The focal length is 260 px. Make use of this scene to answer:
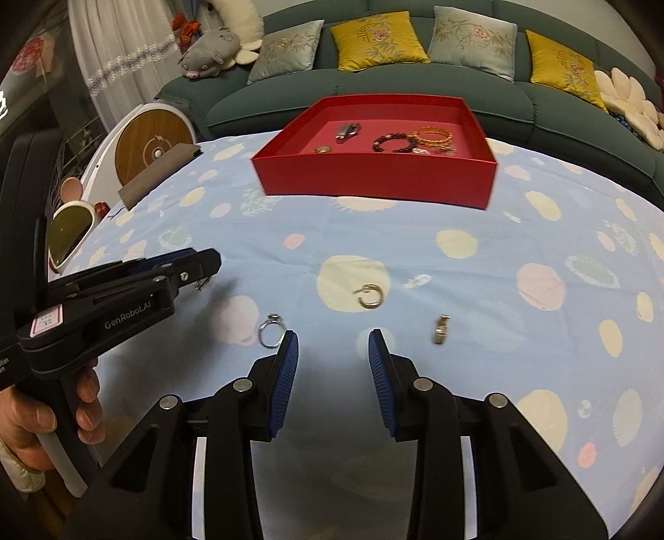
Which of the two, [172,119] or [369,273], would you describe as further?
[172,119]

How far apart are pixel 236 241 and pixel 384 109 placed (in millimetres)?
323

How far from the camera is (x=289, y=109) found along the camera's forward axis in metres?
0.843

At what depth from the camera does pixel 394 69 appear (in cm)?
74.6

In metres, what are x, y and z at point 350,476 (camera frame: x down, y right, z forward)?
(0.110, 0.010, 0.103)

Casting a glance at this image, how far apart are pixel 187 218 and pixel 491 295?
34.0 centimetres

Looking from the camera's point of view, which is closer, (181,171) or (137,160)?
(181,171)

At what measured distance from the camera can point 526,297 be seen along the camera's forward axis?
14.5 centimetres

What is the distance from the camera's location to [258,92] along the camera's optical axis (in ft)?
2.938

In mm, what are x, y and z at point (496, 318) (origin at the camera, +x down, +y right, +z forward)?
(33, 109, 142)

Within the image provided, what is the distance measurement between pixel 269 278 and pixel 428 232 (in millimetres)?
136

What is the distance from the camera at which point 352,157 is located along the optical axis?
20.9 centimetres

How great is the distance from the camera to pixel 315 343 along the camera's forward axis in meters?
0.159

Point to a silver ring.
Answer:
[271, 330]

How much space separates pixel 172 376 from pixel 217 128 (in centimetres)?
124.3

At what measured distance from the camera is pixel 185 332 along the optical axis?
18.1 cm

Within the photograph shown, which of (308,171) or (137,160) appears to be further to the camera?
(137,160)

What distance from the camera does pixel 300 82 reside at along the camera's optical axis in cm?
84.3
